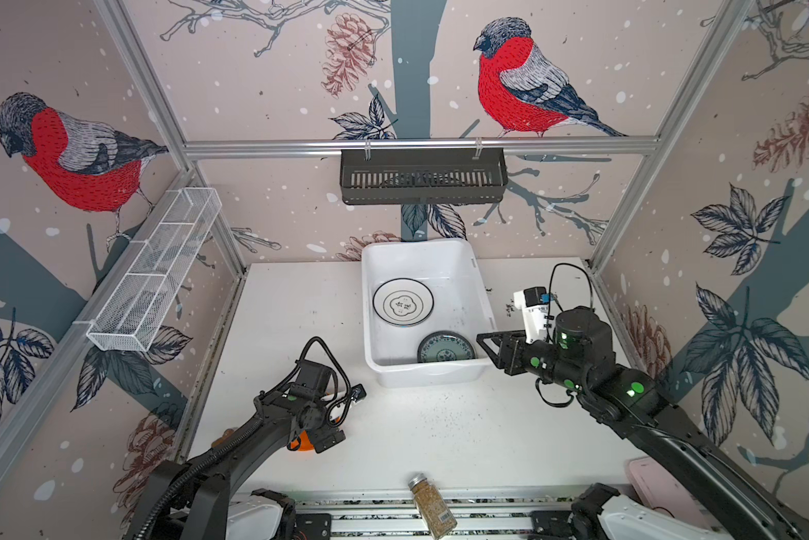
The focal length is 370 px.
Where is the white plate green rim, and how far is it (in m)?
(398, 301), 1.111 m
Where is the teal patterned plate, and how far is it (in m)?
(443, 346), 1.019 m
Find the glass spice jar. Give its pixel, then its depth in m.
(440, 521), 0.723 m
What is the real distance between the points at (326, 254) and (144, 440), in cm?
70.2
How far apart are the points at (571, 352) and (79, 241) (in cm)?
86.6
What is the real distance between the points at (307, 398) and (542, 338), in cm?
43.4
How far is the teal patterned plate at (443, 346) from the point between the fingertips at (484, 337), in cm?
31.9
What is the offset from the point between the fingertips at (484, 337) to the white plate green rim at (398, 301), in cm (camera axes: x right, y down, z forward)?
-16.2, -6.2, 40.3
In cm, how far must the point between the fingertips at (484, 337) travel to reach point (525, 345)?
10.4
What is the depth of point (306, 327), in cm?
108.9
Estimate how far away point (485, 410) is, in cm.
91.6
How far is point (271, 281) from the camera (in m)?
1.221
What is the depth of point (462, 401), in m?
0.934
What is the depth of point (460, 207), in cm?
112.6
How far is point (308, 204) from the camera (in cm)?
110.2
